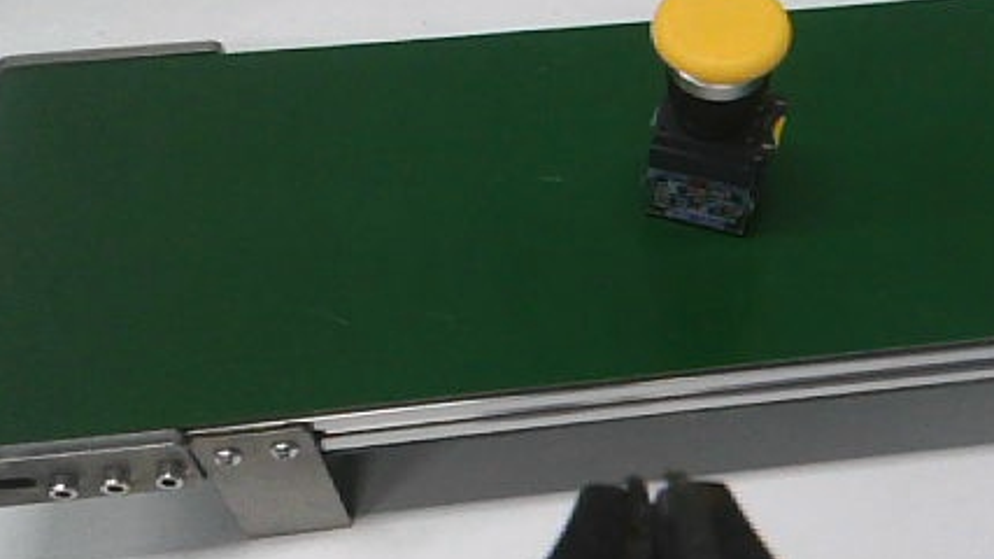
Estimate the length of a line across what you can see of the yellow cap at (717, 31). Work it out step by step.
Real size ~ 3.6 cm
Edges: (652, 31), (790, 31)
Size in pixels = 790 - 652 = 138 px
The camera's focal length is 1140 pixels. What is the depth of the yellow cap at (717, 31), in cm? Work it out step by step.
Depth = focal length * real size / size in pixels = 1140 * 3.6 / 138 = 29.7 cm
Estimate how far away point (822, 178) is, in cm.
37.4
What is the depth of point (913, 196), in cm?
37.0
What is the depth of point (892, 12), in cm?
41.8
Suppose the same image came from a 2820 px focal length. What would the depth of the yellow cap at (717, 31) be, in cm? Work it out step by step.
Depth = focal length * real size / size in pixels = 2820 * 3.6 / 138 = 73.6 cm
